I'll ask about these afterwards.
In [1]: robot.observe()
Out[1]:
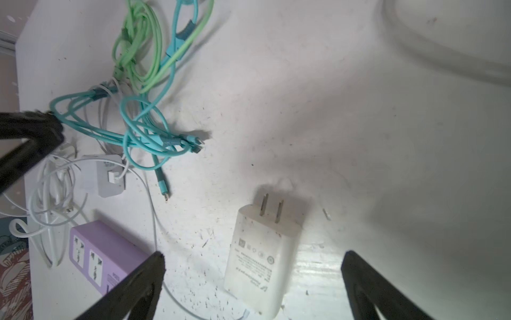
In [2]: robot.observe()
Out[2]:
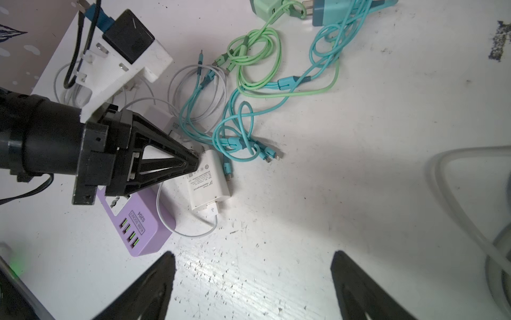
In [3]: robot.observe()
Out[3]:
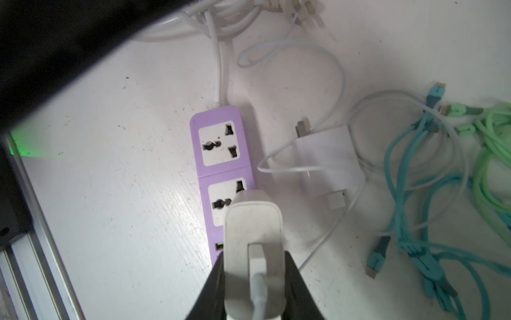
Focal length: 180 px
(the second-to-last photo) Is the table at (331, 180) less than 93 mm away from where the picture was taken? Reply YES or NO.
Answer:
NO.
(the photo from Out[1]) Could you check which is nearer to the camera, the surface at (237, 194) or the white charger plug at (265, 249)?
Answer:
The white charger plug at (265, 249).
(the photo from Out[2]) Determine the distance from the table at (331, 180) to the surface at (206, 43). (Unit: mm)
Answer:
Approx. 288 mm.
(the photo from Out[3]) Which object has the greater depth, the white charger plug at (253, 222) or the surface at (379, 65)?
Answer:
The surface at (379, 65).
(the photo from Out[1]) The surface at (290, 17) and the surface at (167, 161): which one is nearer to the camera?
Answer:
The surface at (290, 17).
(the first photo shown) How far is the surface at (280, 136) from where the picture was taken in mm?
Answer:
Approx. 142 mm.
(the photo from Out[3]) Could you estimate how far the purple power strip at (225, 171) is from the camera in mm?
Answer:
Approx. 158 mm.
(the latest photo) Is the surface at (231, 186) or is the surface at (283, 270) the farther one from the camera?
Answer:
The surface at (231, 186).
